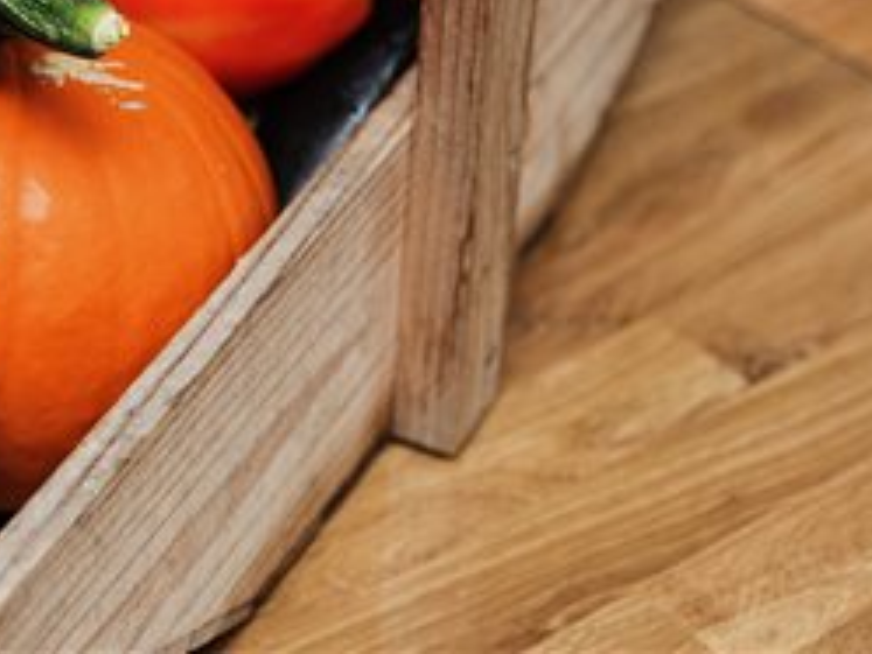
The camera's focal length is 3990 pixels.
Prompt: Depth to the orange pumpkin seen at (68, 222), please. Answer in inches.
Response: 44.1 inches

